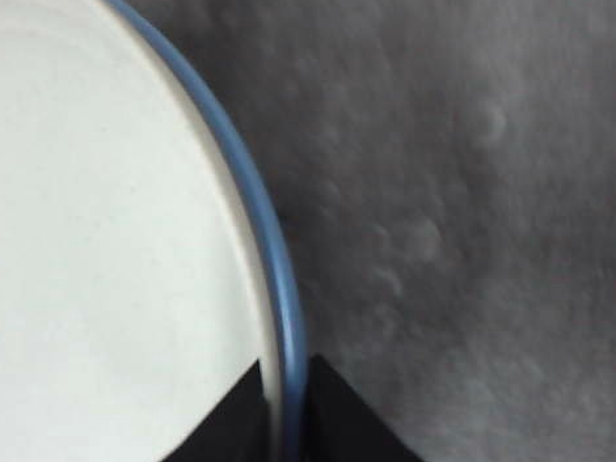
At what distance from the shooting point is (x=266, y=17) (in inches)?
9.08

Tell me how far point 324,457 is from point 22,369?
0.110 m

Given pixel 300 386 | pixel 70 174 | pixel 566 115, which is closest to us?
pixel 300 386

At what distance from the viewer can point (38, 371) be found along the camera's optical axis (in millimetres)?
164

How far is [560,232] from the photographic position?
0.183 metres

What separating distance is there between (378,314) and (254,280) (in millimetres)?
87

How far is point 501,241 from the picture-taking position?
188 mm

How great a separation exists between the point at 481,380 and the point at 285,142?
0.106 metres

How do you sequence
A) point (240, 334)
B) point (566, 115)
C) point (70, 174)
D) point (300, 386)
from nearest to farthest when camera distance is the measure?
point (300, 386) < point (240, 334) < point (70, 174) < point (566, 115)

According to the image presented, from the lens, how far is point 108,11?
0.129m

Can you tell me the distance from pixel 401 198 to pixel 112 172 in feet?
0.315

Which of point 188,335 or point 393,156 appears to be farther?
point 393,156

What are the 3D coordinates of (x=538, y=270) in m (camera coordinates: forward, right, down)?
(0.183, 0.070, 0.012)

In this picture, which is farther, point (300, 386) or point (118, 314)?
point (118, 314)

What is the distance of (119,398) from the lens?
0.494 ft

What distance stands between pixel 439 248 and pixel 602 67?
7.4 centimetres

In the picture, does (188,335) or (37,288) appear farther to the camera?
(37,288)

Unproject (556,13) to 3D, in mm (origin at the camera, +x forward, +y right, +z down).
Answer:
(195, 80, -70)

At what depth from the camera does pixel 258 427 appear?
0.303 ft

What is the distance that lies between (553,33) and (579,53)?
0.011 m

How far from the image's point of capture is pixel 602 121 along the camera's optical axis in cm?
18.5

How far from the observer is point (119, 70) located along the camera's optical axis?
145 mm

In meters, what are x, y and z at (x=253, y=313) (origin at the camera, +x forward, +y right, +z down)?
(0.117, -0.011, 0.016)
